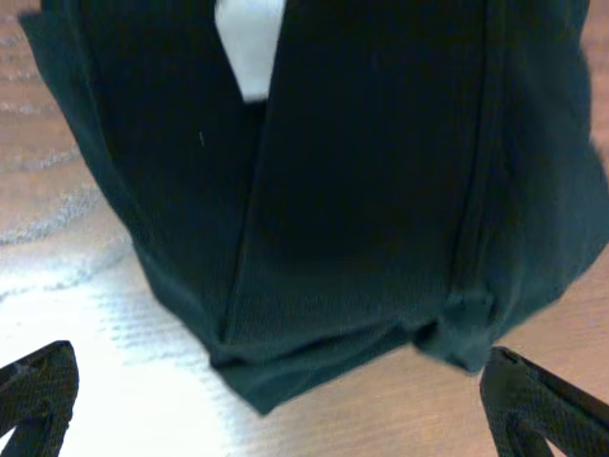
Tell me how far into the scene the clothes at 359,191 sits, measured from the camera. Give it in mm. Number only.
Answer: 119
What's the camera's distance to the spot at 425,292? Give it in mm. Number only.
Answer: 127
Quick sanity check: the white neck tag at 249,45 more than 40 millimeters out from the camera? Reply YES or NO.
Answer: YES
